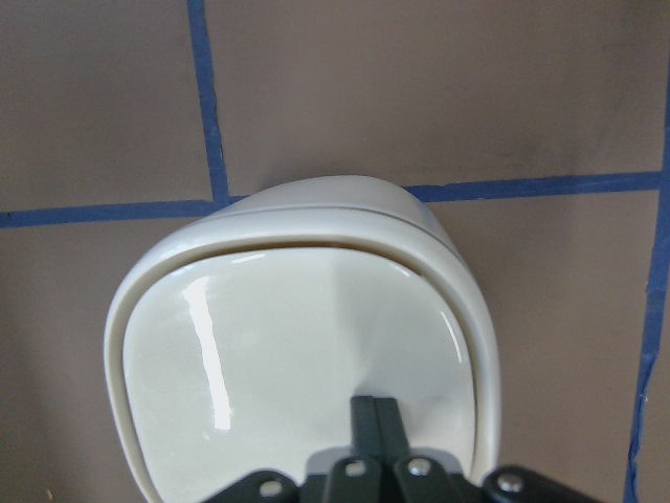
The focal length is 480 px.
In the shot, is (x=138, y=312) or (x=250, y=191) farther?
(x=250, y=191)

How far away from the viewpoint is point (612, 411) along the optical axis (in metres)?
0.290

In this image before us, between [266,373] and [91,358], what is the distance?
0.225m

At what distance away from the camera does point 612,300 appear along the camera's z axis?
0.271 metres

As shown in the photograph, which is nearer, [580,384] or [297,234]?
[297,234]

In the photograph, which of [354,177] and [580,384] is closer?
[354,177]

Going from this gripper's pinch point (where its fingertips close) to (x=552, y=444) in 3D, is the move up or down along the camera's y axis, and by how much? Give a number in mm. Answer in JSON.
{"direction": "down", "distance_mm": 62}

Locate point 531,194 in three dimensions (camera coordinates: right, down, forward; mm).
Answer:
(102, -29, 260)

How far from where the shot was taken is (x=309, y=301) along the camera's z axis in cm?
14.2

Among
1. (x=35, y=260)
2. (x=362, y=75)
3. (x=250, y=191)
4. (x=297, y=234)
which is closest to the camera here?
(x=297, y=234)

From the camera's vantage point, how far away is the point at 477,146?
0.841 ft

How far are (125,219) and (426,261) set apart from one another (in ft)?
0.712

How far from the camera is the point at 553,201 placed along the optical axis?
260 mm

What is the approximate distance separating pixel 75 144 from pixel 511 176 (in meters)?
0.246

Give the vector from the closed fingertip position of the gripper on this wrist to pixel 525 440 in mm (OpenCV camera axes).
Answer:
(104, 60, 143)

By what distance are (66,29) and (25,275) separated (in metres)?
0.153

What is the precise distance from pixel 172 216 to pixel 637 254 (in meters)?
0.263

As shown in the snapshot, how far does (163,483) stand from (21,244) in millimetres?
210

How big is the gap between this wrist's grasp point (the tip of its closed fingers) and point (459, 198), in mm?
147

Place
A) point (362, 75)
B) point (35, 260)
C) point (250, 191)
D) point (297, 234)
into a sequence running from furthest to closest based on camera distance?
point (35, 260) > point (250, 191) > point (362, 75) > point (297, 234)

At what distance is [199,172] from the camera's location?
0.277 metres

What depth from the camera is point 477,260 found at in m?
0.273

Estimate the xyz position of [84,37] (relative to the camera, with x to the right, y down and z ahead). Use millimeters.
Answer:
(-140, -115, 261)

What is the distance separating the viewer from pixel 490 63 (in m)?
0.245

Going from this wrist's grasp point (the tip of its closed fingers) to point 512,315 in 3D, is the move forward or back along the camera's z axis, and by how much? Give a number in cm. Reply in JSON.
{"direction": "forward", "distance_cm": 12.1}

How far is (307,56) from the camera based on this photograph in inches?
9.97

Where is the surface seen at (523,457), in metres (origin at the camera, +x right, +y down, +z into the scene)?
(0.116, 0.132, 0.306)
